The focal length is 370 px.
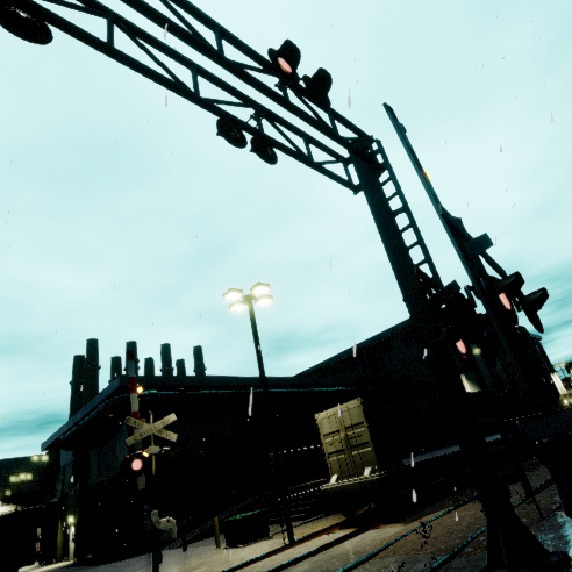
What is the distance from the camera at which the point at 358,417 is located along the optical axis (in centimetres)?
1394

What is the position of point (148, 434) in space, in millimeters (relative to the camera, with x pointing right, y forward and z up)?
(-4804, 13122, -5212)

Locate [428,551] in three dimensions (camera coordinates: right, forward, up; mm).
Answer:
(2972, 7481, -5534)

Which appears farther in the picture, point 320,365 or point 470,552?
point 320,365

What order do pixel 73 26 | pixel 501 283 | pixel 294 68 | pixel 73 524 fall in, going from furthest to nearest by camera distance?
pixel 73 524
pixel 294 68
pixel 73 26
pixel 501 283

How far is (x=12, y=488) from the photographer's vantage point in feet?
200

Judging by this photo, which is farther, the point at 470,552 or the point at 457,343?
the point at 470,552

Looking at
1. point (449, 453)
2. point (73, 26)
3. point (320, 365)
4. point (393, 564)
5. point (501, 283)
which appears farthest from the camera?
point (320, 365)

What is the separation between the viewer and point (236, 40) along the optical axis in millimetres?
6488

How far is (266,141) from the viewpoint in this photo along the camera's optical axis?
726cm

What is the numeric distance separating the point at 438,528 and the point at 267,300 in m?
11.3

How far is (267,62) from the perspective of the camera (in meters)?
6.92

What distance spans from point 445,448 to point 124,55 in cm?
1763

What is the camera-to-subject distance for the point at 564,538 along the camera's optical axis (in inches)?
244

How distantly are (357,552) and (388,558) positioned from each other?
148cm

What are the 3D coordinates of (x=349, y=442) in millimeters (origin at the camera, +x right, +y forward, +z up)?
(2457, 14068, -6029)

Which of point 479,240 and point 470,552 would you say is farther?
point 470,552

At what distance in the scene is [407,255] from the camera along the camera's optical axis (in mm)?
7630

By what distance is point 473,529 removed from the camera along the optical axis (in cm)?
804

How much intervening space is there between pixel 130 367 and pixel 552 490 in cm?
1425

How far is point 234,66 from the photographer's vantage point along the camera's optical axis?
19.5 ft

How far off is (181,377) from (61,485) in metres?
19.1

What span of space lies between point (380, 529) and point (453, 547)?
448cm
